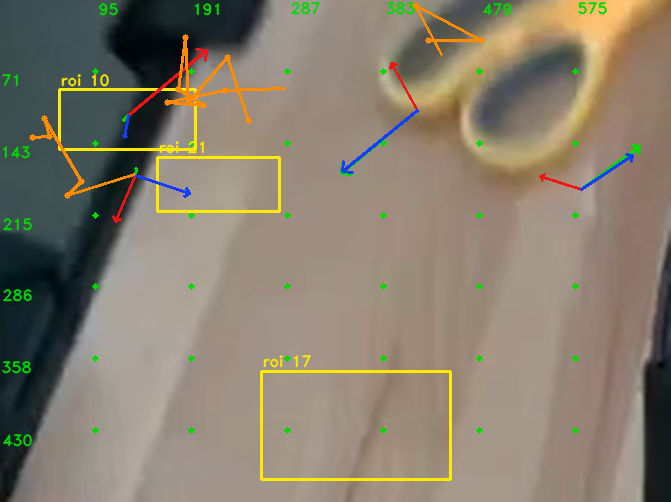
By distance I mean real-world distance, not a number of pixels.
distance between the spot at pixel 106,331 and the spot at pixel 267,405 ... 7.0 cm
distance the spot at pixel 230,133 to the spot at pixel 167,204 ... 3.1 cm
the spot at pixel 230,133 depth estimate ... 38.4 cm
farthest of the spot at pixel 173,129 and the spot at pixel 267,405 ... The spot at pixel 173,129
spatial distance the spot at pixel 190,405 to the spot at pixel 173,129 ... 10.7 cm
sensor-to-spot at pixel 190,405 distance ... 33.5 cm
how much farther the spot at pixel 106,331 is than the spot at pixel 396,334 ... 5.3 cm
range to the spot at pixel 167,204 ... 38.2 cm
